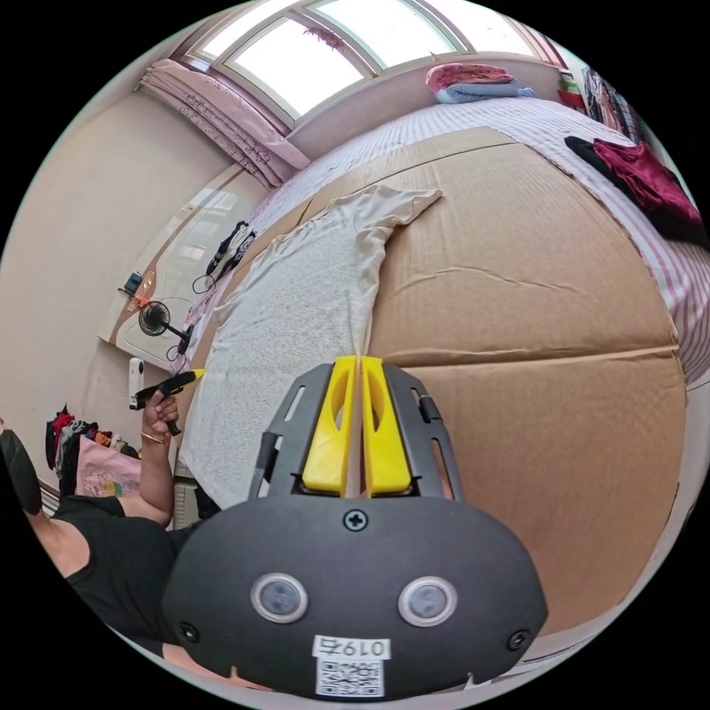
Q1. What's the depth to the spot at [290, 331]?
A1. about 318 mm

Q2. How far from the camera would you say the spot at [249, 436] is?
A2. about 283 mm

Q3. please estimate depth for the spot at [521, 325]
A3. about 143 mm

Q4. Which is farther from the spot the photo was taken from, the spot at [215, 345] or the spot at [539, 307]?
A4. the spot at [215, 345]

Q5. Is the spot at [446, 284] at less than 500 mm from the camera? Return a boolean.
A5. true

